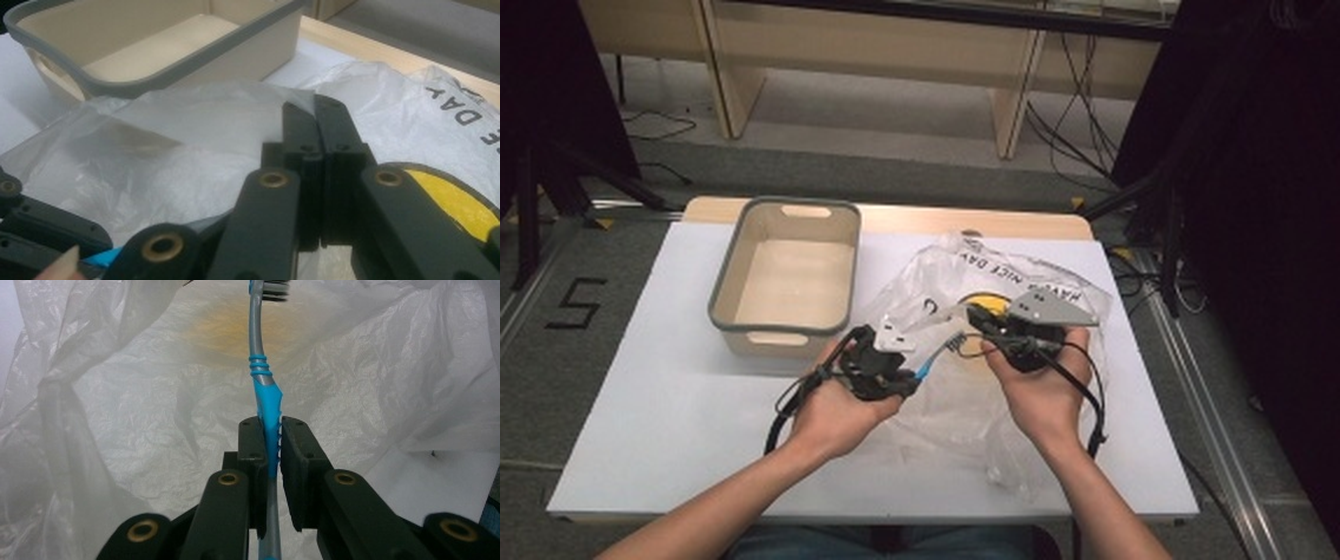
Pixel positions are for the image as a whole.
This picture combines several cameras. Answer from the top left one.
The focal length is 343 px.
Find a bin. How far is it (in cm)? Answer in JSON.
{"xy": [144, 30], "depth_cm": 45.2}
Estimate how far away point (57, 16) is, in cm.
35.6
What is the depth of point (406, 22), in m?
2.05
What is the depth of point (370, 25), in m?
1.99
